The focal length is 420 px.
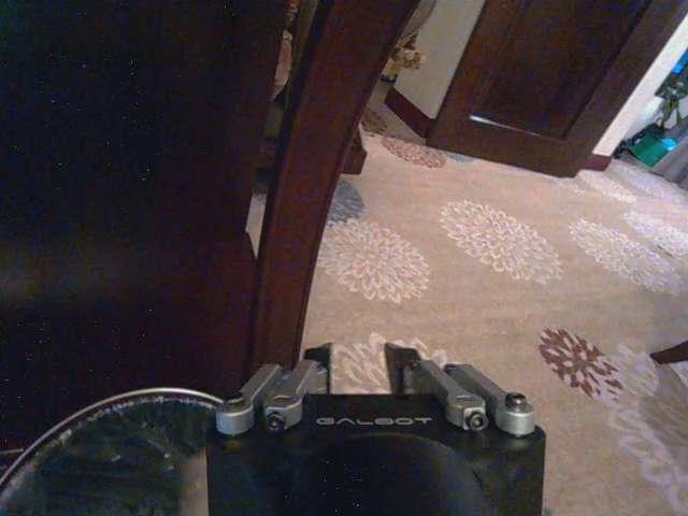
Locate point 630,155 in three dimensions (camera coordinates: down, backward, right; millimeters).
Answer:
(-735, -2897, 2029)

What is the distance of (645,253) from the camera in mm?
1680

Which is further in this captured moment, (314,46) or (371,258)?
(371,258)

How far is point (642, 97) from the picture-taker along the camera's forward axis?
2.116 m

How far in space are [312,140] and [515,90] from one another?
1722mm

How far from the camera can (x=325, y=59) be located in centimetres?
35.3

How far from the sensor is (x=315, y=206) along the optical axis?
1.508 feet

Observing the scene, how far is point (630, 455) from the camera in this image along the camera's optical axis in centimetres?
84.3

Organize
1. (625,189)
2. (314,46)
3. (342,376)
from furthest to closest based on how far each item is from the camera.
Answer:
(625,189) > (342,376) > (314,46)

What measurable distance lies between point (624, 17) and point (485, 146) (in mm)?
700

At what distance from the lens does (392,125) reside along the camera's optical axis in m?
1.978

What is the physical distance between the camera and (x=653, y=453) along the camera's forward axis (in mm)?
866

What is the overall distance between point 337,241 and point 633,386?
81.3cm

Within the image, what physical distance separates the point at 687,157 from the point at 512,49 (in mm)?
1810

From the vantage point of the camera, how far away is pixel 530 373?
944mm

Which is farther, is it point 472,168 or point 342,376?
point 472,168

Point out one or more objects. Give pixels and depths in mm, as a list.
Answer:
- table leg (311, 183): 440 mm

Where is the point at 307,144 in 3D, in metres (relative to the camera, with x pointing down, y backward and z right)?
(-0.114, -0.411, -0.030)
